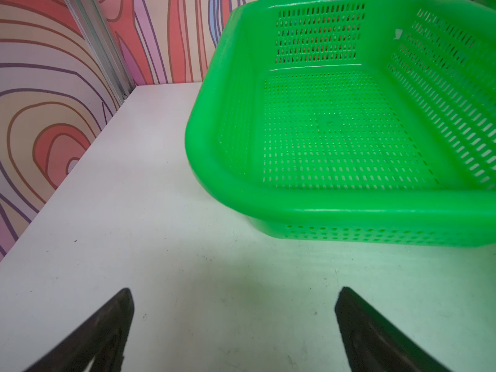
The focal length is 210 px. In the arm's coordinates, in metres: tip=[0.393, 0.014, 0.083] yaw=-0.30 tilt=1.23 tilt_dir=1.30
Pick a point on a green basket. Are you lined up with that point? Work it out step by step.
Green basket: pixel (357, 133)
Spot straight below the gripper: (241, 335)
Gap right in the image ≈ 0.149 m
Gap up in the image ≈ 0.184 m
Image right, in the arm's axes = (cos(yaw), sin(yaw)) = (cos(-0.30), sin(-0.30)) = (0.955, -0.296)
Image up, in the arm's axes = (-sin(yaw), cos(yaw)) = (0.296, 0.955)
Move = gap right · image right + gap up · image up = 0.149 · (0.955, -0.296) + 0.184 · (0.296, 0.955) = (0.197, 0.132) m
Goal = tip + move = (0.393, 0.014) + (0.197, 0.132) = (0.590, 0.146) m
Length of the move = √(0.197² + 0.132²) = 0.237 m
Lined up (within 0.02 m)? 0.237 ≥ 0.02, so no
